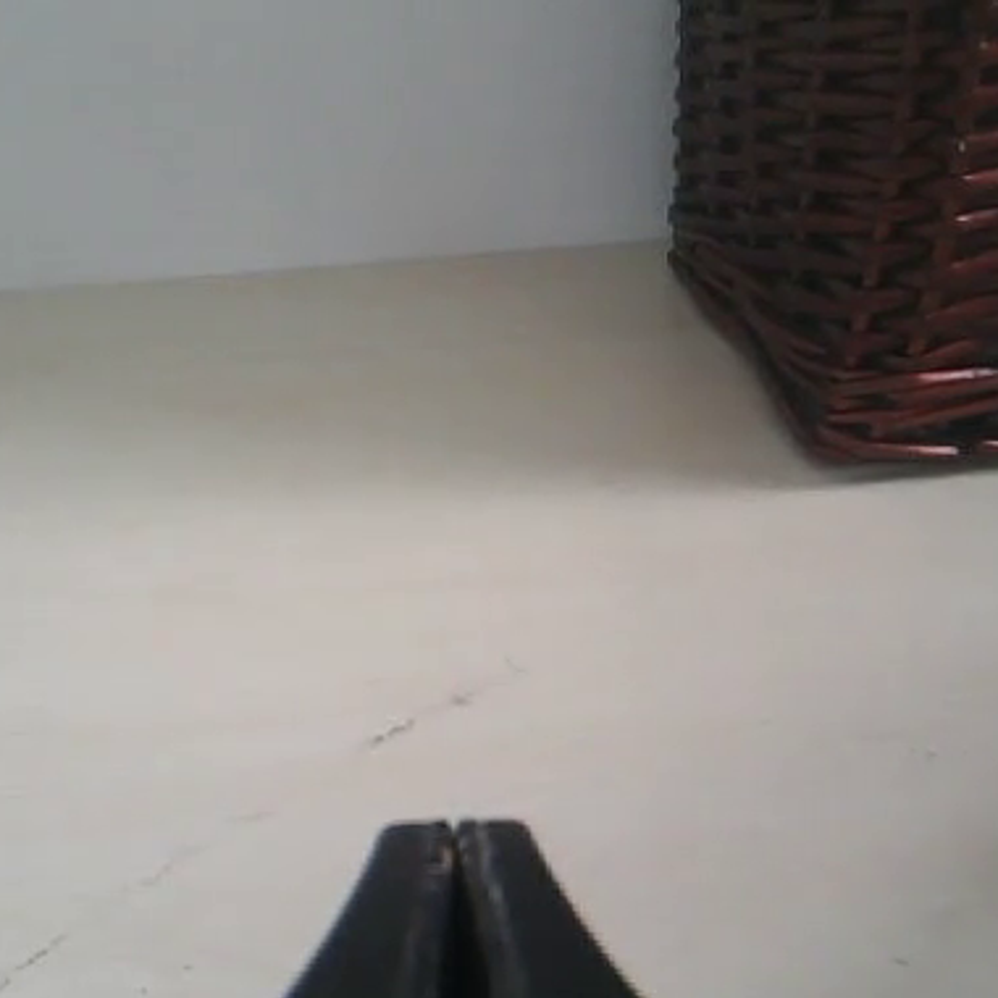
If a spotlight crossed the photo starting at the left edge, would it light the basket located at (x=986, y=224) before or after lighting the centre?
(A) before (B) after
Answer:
(B) after
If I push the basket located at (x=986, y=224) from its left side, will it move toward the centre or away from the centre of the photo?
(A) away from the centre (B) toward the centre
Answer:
(A) away from the centre
